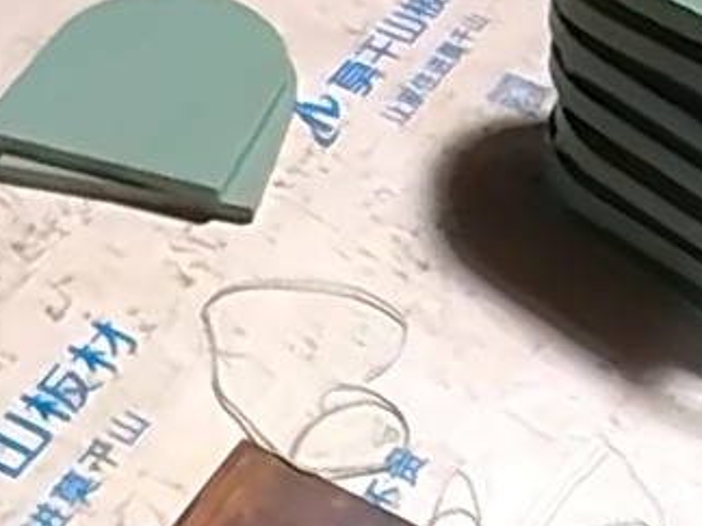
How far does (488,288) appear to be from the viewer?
68.7 centimetres

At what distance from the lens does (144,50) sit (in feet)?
2.530

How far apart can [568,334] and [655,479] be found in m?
0.101

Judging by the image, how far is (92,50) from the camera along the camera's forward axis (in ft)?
2.507

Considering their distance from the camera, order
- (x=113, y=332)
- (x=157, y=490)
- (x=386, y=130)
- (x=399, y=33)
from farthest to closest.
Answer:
(x=399, y=33)
(x=386, y=130)
(x=113, y=332)
(x=157, y=490)

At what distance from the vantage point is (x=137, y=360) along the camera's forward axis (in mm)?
643

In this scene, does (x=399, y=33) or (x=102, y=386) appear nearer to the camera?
(x=102, y=386)

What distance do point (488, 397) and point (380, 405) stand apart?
0.057m

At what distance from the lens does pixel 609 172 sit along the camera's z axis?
664mm

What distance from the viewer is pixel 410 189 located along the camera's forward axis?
29.10 inches

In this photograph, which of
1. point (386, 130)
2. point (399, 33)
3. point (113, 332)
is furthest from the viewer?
point (399, 33)

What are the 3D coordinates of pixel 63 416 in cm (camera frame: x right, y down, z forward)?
(-13.9, 7.4, 61.8)

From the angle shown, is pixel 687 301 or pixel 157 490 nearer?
pixel 157 490

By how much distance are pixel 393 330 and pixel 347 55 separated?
0.246m

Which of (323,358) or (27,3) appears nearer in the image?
(323,358)

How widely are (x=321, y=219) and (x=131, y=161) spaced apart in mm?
114

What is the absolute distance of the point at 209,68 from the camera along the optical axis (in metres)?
0.773

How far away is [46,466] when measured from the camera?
23.53 inches

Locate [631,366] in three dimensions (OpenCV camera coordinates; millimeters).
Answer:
(149, 55, 649)

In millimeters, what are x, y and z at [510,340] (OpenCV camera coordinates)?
(86, 42, 664)

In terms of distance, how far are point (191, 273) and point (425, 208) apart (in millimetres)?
142

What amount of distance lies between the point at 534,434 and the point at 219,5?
36.5 cm

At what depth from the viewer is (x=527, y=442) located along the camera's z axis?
61.7 centimetres
